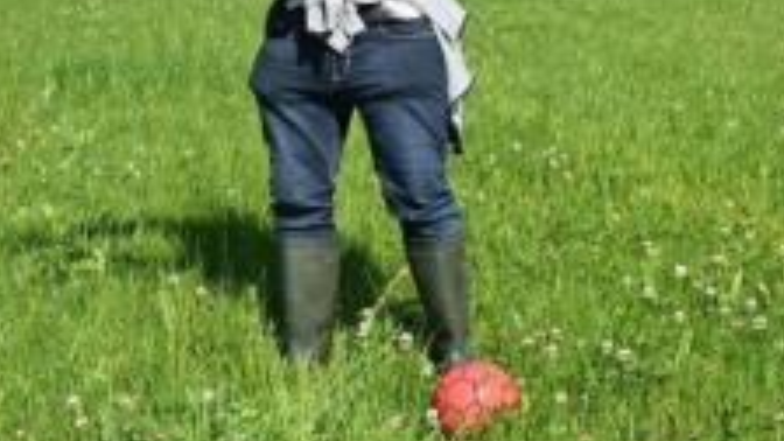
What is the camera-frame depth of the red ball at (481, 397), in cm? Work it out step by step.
Edge pixels: (430, 399), (521, 399)
True size parallel to the image plane: about 31.2 cm
Apparent size = 521 - 430 = 91 px
Focal length: about 1470 px
Distance = focal length * true size / apparent size = 1470 * 31.2 / 91 = 504.0 cm
